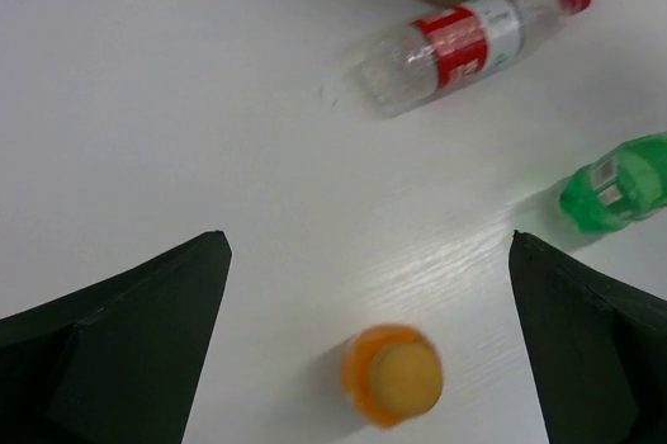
From the camera's view, which side of the green bottle at (651, 171) should you push, left or right, to slide it away from the orange bottle at (391, 372)?
A. right
B. left
Answer:
B
If the arm is centered on the orange bottle at (391, 372) and needs to be centered on the green bottle at (651, 171), does it move right or left in the camera view?
A. left
B. right
Answer:
B
